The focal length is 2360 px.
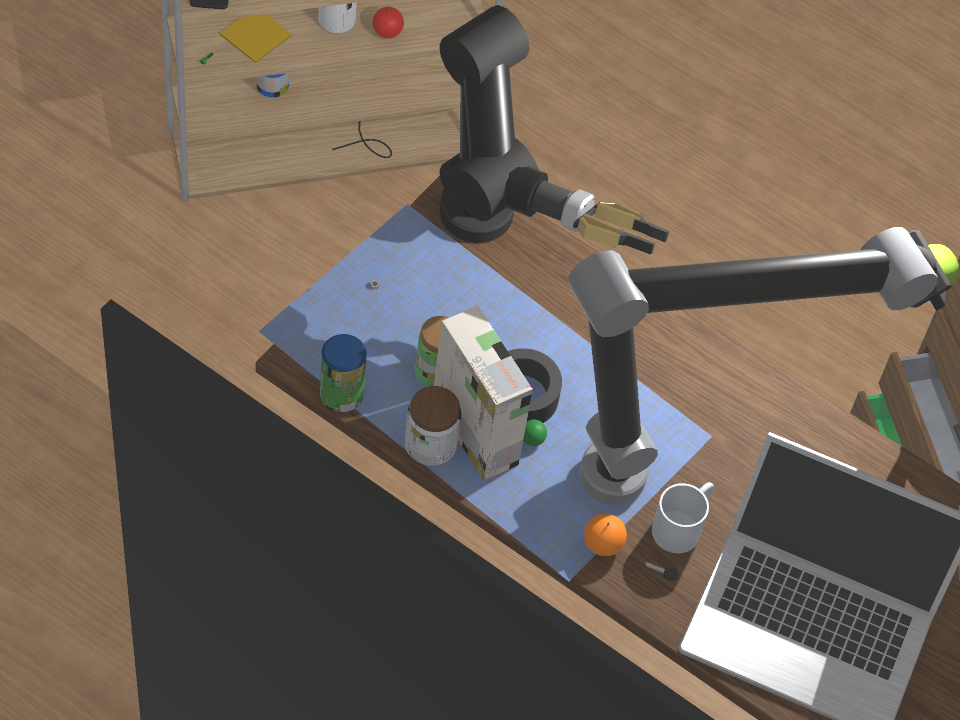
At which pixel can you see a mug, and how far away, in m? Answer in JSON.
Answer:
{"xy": [681, 517], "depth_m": 3.499}

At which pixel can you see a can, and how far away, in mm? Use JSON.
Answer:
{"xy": [342, 373], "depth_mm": 3459}

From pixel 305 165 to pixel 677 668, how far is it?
133.9 cm

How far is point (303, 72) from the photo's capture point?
483.8 cm

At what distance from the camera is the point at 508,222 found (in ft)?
12.27

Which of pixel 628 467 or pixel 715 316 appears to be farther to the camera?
pixel 715 316

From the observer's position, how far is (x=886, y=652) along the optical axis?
339.6 cm

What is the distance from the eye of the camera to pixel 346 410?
3548mm

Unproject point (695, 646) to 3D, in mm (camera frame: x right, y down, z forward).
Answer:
(308, 409, 3377)

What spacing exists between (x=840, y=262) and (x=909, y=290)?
4.13 inches

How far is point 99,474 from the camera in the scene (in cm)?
451.4

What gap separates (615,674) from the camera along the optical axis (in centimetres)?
284.2

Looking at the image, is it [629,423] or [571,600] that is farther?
[571,600]

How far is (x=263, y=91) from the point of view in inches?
188.26

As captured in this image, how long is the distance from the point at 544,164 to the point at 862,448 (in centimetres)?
157.7

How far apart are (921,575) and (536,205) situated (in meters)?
0.77

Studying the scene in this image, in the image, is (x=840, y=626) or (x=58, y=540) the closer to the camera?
(x=840, y=626)

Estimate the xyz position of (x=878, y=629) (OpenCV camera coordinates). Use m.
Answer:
(0.575, 0.389, 3.414)

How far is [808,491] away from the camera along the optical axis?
3391mm
